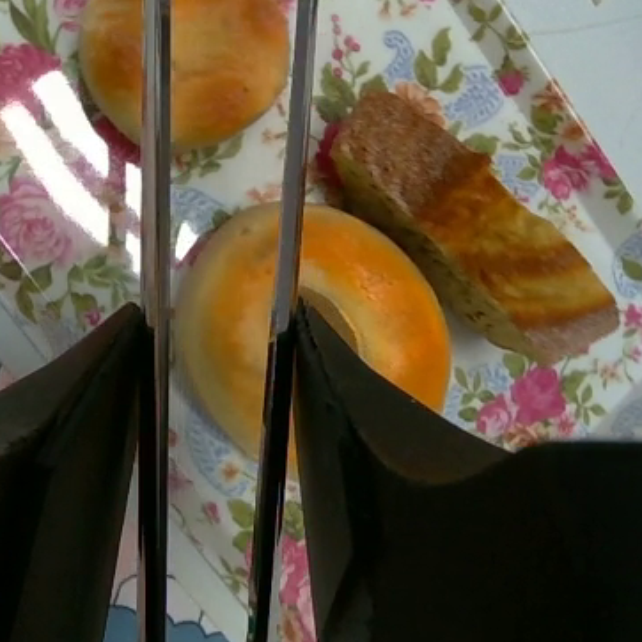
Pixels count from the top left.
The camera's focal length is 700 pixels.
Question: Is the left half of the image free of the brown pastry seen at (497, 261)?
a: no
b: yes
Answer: b: yes

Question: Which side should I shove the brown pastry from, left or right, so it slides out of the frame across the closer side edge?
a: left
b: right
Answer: a: left

